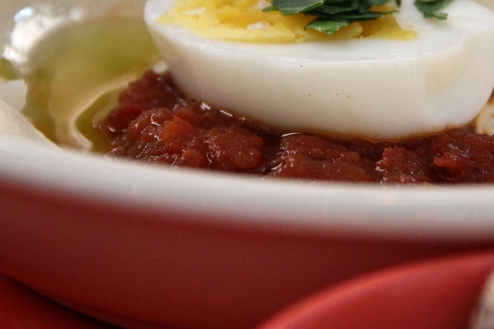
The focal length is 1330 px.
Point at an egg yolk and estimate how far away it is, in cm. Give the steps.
Position in the image: (262, 24)
Edge pixels: (165, 13), (414, 32)
Span in pixels = sqrt((414 - 165)**2 + (32 - 13)**2) = 250 px
True span ~ 4.0 cm
Distance from the camera = focal length * true span / span in pixels = 1330 * 4.0 / 250 = 21.3 cm
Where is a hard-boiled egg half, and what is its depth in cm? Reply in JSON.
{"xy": [328, 67], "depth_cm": 20.1}
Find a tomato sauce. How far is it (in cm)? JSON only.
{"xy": [295, 155], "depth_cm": 19.2}
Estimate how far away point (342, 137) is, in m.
0.208
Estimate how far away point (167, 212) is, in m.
0.152
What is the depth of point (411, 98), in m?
0.203
